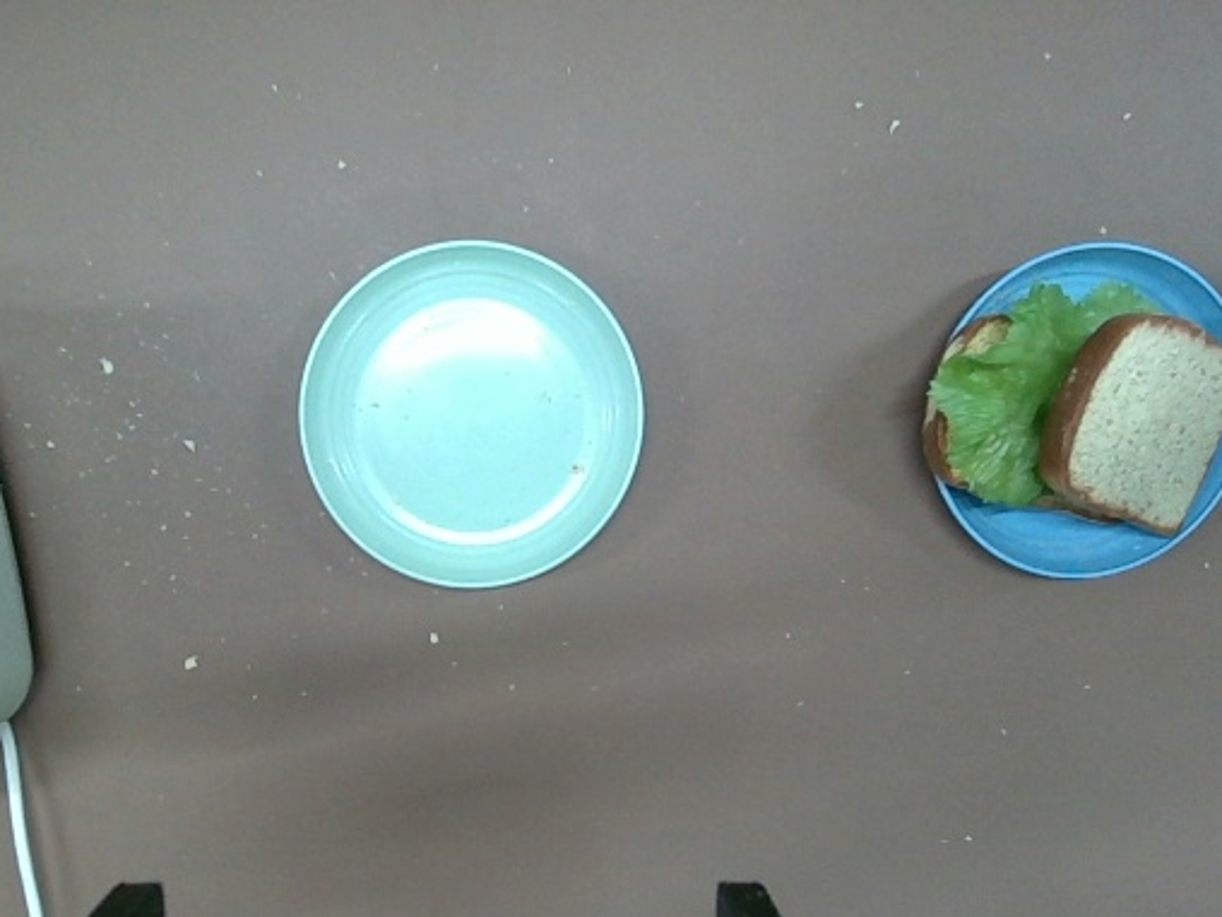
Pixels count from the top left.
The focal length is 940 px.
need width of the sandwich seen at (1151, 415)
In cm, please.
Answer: 17 centimetres
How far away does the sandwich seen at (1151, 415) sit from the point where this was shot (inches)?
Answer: 20 inches
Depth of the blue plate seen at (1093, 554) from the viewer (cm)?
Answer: 57 centimetres
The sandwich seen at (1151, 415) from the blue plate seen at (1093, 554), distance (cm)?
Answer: 10 centimetres
